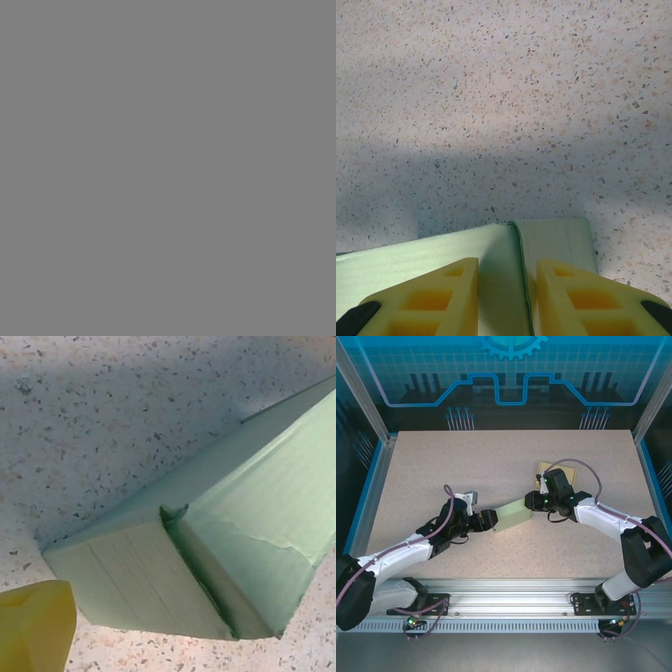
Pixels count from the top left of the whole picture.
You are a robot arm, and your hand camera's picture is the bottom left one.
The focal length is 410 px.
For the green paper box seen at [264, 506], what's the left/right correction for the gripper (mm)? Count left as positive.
-13
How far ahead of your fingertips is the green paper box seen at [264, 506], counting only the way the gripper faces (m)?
0.031
